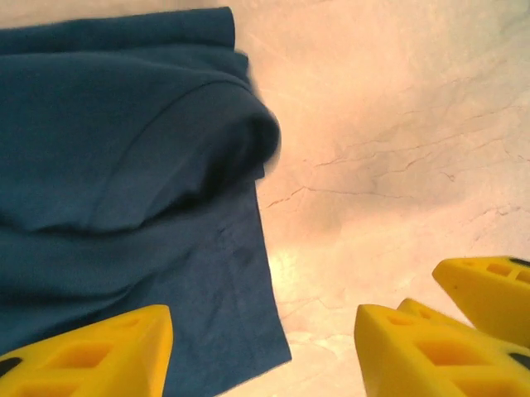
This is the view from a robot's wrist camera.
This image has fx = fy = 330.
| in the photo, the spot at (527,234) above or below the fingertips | above |
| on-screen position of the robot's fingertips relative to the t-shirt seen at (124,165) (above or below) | below |
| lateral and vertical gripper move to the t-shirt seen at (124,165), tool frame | left by 2.5 inches; up by 0.8 inches |
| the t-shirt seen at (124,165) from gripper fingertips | 3.9 inches |
